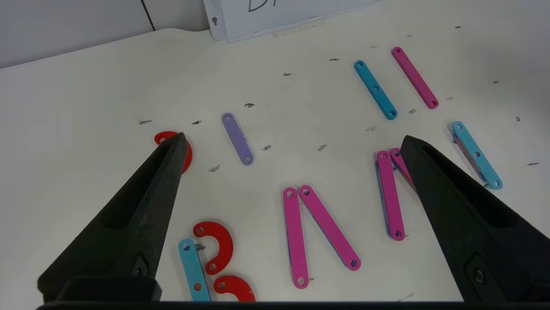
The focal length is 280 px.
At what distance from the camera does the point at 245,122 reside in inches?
17.02

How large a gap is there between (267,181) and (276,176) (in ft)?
0.051

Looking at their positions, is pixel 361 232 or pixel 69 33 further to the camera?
pixel 69 33

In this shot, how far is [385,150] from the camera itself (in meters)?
0.436

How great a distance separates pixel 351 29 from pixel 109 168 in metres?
0.471

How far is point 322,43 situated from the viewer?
1.632 feet

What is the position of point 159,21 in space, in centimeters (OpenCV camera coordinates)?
(-18.9, -22.0, 46.2)

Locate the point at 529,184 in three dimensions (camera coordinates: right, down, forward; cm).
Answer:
(41.0, 5.0, 43.7)

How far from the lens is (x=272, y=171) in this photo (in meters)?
0.410

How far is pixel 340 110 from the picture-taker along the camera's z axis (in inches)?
17.82

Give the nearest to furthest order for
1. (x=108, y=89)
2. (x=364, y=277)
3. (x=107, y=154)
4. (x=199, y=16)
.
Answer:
(x=364, y=277) → (x=107, y=154) → (x=108, y=89) → (x=199, y=16)

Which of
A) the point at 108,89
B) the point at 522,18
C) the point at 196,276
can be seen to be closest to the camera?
the point at 196,276

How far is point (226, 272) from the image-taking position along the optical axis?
1.181 ft

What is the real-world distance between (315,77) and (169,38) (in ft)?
0.863

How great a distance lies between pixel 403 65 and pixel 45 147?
0.585 metres

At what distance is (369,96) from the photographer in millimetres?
466

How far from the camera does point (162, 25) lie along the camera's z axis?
47.1 centimetres

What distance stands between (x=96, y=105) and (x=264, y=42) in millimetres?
291

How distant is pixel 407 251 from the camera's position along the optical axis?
388 millimetres

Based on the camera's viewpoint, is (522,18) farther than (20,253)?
Yes

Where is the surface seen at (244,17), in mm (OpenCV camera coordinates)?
(-46, -226, 463)

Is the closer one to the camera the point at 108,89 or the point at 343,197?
the point at 343,197

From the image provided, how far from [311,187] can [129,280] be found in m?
0.357
